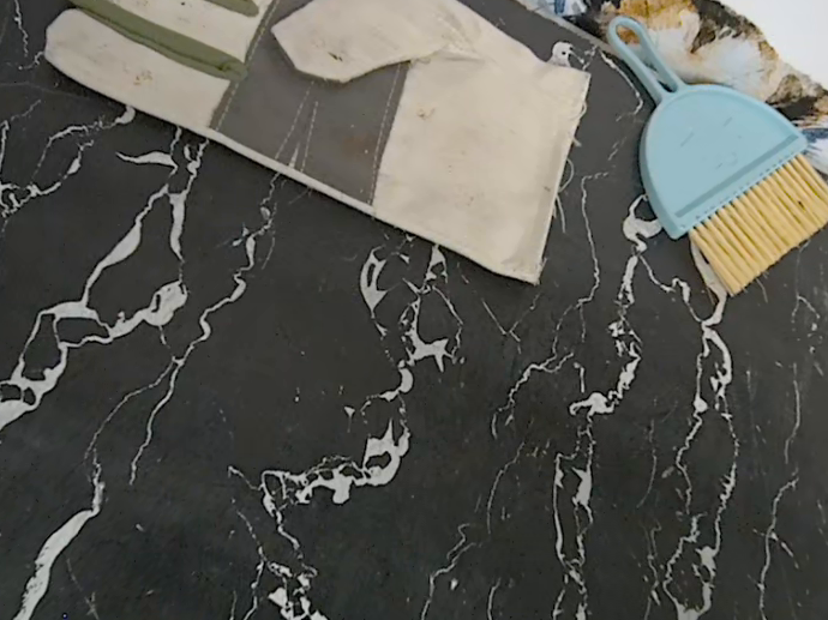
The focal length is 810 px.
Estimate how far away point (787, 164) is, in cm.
45.5
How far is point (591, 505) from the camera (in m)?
0.355
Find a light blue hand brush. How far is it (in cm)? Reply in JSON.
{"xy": [735, 187], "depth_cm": 43.9}
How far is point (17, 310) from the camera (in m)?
0.309
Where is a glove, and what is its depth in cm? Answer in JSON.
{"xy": [239, 23], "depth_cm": 37.7}
